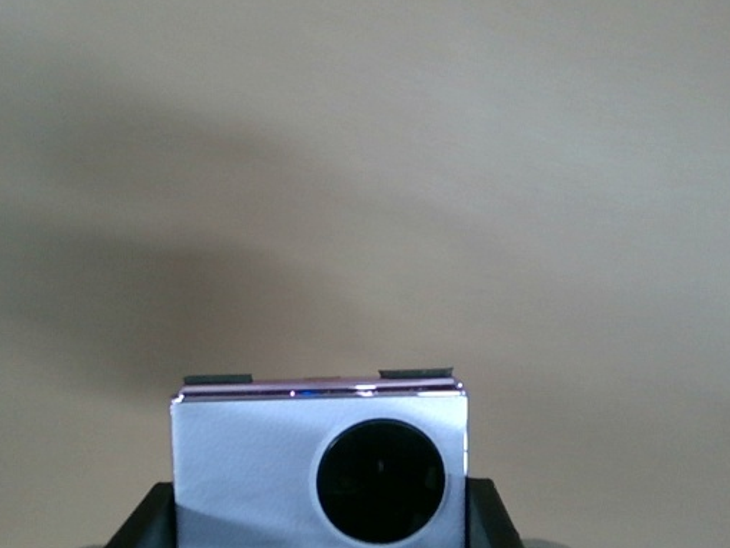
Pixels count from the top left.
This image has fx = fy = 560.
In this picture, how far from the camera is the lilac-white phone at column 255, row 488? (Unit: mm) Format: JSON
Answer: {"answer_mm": 138}
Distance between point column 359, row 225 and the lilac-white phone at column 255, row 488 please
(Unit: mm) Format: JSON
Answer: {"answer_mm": 179}
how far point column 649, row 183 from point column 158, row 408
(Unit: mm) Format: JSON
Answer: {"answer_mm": 302}
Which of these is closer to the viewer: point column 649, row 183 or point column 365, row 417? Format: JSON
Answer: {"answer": "point column 365, row 417"}
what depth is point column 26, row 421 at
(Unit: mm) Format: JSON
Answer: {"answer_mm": 307}
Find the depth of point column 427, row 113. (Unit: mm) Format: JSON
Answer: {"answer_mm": 284}
